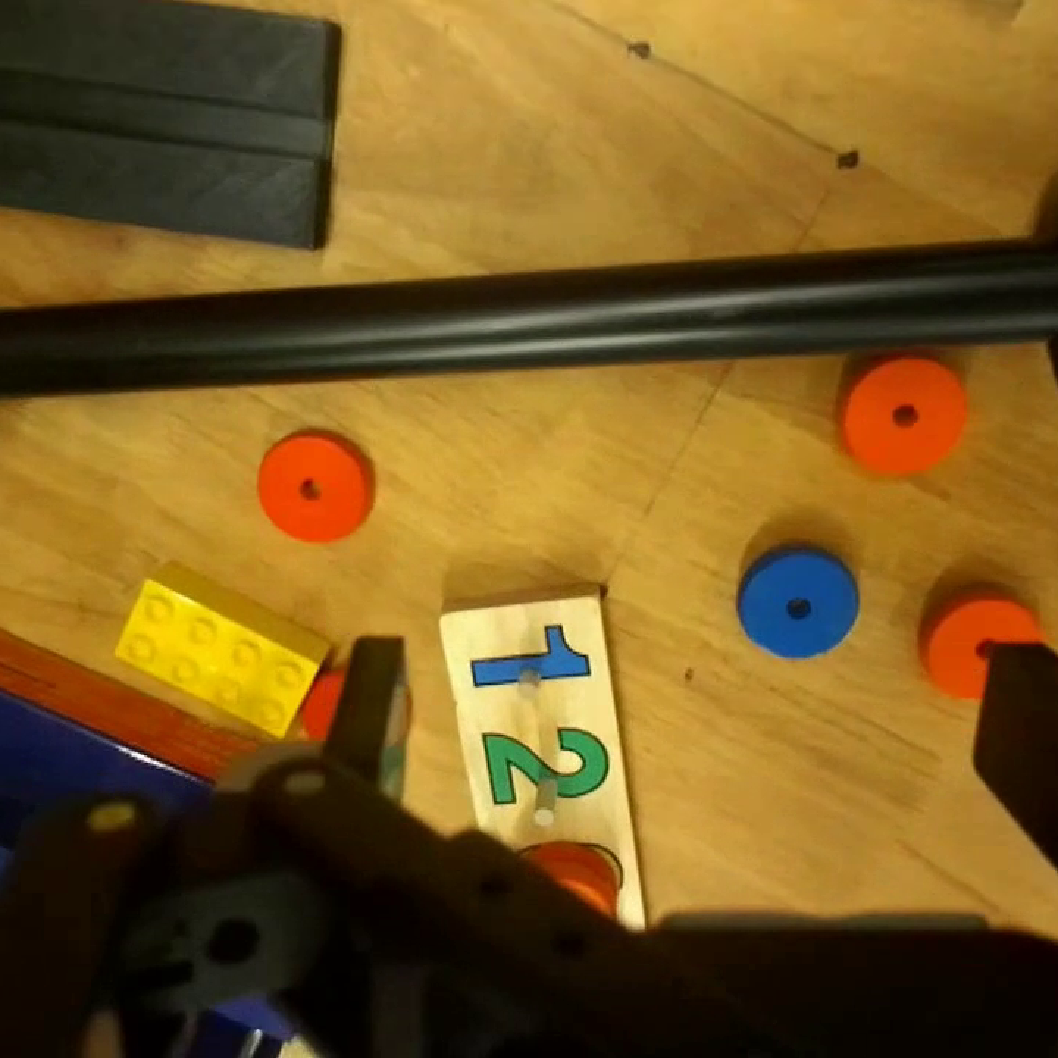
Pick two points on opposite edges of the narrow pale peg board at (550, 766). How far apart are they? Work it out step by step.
Real span ≈ 5.4 cm
Edge pixels: (468, 779), (622, 756)
Span in pixels = sqrt((622 - 468)^2 + (779 - 756)^2) = 156 px
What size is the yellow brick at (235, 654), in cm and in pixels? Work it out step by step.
Real span ≈ 6.2 cm
Edge pixels: (135, 605), (306, 689)
Span in pixels = sqrt((306 - 135)^2 + (689 - 605)^2) = 191 px
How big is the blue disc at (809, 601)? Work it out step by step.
Real span ≈ 3.8 cm
Edge pixels: (738, 601), (858, 601)
Span in pixels = 858 - 738 = 120 px
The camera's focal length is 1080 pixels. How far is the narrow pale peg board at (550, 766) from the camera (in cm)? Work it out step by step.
Depth = focal length * real span / span in pixels = 1080 * 5.4 / 156 = 37.4 cm
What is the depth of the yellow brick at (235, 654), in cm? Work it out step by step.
Depth = focal length * real span / span in pixels = 1080 * 6.2 / 191 = 35.1 cm
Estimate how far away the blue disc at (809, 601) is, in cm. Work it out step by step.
Depth = focal length * real span / span in pixels = 1080 * 3.8 / 120 = 34.2 cm
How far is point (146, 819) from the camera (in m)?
0.107
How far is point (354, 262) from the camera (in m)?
0.335
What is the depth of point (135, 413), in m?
0.356
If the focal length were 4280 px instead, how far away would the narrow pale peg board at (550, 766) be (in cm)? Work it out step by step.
Depth = focal length * real span / span in pixels = 4280 * 5.4 / 156 = 148.2 cm
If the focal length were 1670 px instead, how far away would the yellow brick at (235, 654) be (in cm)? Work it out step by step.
Depth = focal length * real span / span in pixels = 1670 * 6.2 / 191 = 54.2 cm
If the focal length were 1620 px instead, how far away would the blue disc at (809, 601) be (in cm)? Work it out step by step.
Depth = focal length * real span / span in pixels = 1620 * 3.8 / 120 = 51.3 cm
